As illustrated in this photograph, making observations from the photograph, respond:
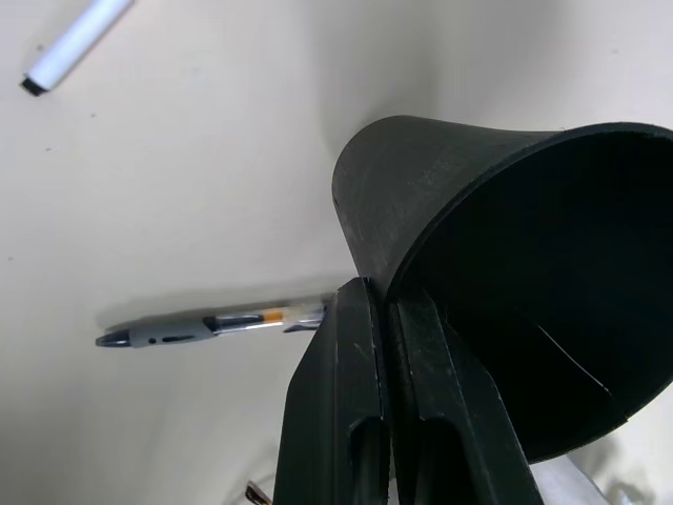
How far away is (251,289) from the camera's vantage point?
207 millimetres

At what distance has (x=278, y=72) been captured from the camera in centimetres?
18.6

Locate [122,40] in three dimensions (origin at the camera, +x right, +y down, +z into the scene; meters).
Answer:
(-0.090, -0.090, 0.171)

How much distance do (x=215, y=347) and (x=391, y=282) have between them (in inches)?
6.20

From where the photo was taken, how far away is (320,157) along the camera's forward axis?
19.8 centimetres

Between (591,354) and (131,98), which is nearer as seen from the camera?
(591,354)

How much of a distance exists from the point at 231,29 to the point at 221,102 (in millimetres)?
31

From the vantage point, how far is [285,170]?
0.197 metres

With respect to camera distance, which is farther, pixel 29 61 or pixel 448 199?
pixel 29 61

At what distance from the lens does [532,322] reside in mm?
131

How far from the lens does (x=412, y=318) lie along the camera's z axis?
7.3cm

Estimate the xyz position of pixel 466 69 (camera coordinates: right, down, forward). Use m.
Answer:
(0.063, -0.091, 0.201)

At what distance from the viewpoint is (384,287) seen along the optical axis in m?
0.079

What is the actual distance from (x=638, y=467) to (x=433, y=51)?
31.7 cm

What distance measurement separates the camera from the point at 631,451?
0.288 meters

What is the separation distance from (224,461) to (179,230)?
129 mm

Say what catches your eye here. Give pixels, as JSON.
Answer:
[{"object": "cup", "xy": [504, 284]}]

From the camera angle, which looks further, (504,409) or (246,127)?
(246,127)
